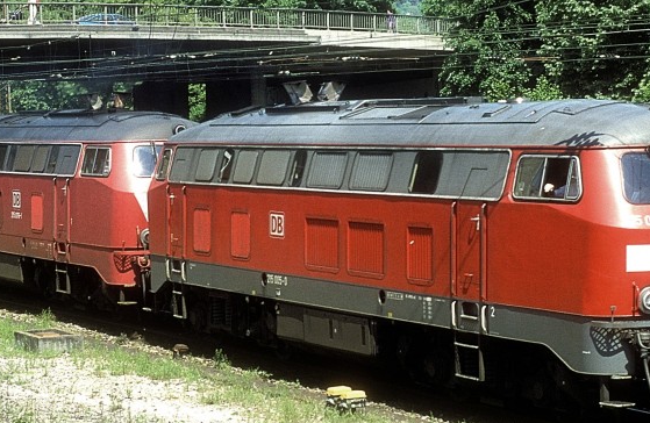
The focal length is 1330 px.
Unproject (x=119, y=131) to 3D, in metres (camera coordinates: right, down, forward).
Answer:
(-3.80, -1.47, 24.47)

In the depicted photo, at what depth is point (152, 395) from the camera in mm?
18198

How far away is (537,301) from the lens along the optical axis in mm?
14998

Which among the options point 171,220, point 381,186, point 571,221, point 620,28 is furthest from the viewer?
point 620,28

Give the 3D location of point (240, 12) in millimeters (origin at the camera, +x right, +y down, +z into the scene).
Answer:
(-4978, -11682, 77771)

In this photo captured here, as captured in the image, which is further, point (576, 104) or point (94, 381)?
point (94, 381)

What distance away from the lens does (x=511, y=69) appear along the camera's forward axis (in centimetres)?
5823

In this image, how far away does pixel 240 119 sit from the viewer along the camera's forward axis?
21.7m

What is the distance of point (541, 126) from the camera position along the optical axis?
1548cm

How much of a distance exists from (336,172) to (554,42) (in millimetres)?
37923

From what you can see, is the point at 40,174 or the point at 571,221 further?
the point at 40,174

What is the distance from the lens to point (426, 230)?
16.7 metres

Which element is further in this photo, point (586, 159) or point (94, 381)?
point (94, 381)

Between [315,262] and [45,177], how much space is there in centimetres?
895

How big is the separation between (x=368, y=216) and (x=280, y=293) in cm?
261

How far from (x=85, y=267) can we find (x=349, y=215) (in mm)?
9040

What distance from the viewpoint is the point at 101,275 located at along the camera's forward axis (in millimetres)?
24213

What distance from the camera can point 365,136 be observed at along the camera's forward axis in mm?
17942

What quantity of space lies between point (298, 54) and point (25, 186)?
4056 centimetres

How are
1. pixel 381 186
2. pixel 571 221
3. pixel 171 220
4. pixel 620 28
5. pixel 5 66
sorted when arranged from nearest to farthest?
1. pixel 571 221
2. pixel 381 186
3. pixel 171 220
4. pixel 620 28
5. pixel 5 66

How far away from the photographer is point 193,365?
68.5 feet

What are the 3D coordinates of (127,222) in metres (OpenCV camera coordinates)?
(-3.54, 0.20, 23.73)

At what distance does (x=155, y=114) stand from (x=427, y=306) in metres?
10.2
